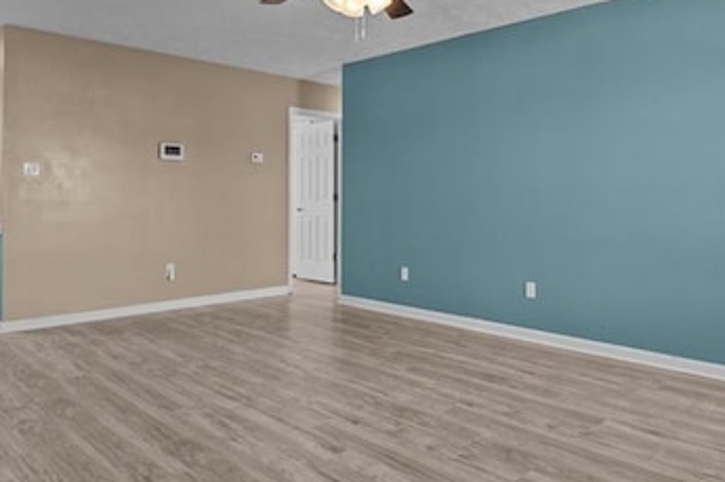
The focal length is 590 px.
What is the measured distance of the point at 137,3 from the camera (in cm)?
422

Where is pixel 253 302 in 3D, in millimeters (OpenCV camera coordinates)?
(-1131, 611, 6469)

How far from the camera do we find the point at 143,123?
573 cm

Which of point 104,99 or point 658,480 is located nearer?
point 658,480

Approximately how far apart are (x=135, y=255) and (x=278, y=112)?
2.21 meters

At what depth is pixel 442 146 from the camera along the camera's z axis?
210 inches

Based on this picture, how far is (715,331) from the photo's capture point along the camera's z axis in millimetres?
3715

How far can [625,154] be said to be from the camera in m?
4.08

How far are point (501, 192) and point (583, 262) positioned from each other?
90 centimetres

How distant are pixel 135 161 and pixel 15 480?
367 centimetres

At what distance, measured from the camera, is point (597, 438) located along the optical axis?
112 inches

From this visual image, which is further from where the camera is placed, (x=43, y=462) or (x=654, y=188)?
(x=654, y=188)

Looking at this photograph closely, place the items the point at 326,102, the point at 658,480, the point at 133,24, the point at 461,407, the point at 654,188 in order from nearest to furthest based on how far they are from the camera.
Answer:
the point at 658,480
the point at 461,407
the point at 654,188
the point at 133,24
the point at 326,102

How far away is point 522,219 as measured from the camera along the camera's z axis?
4.76 m

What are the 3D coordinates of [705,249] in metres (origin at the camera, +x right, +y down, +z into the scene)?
(2.22, 0.04, 3.73)

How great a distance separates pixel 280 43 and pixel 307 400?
3.27 meters

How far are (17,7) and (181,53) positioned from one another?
158cm

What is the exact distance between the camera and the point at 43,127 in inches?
203

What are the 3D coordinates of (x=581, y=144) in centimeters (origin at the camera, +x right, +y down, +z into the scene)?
(165, -74, 432)

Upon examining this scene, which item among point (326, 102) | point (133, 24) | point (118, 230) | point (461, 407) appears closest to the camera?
point (461, 407)

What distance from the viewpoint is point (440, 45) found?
17.3 feet

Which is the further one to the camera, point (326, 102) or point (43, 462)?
point (326, 102)

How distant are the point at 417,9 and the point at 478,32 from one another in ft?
2.86
